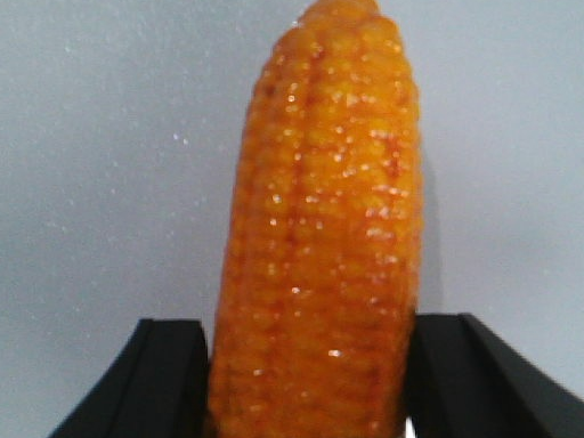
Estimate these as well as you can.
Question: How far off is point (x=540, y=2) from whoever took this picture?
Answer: 0.145 m

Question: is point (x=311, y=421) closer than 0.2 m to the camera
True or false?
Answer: true

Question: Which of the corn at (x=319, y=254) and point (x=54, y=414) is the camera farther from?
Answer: point (x=54, y=414)

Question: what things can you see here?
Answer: an orange corn cob, two dark gripper fingers and a plain grey surface.

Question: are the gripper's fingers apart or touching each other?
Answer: they're apart, with the cob between them.

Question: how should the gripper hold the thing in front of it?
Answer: gently, around its sides

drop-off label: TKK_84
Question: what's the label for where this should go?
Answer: TKK_84

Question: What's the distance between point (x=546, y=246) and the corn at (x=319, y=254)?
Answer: 0.081 m

